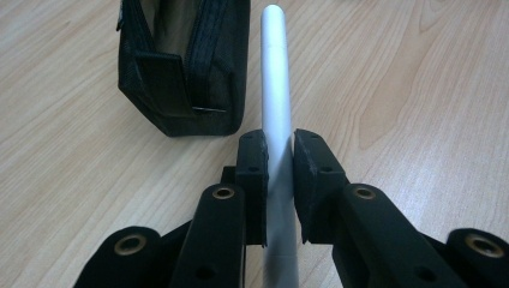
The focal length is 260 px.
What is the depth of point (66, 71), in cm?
21.7
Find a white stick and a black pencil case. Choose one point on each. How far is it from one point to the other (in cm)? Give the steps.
White stick: at (280, 275), depth ≈ 9.2 cm
Black pencil case: at (168, 78), depth ≈ 10.9 cm
Offset across the image ≈ 8.6 cm
Depth offset = 10.9 - 9.2 = 1.7 cm
Distance = √(offset across the image² + depth offset²) = √(8.6² + 1.7²) = 8.8 cm
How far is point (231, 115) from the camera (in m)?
0.16
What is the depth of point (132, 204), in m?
0.16
